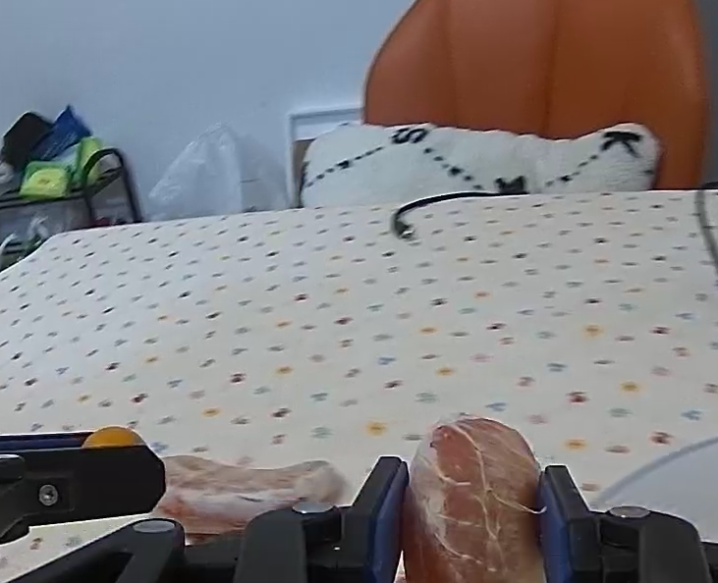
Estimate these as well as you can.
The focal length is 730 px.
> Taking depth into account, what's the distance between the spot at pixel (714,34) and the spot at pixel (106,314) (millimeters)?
1537 mm.
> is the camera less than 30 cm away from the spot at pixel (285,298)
Nope.
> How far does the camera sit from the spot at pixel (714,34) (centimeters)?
149.0 cm.
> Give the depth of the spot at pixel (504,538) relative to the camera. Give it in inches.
4.5 in.
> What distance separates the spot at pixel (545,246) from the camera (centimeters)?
46.5 cm.
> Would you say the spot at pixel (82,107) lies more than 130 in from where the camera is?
Nope.
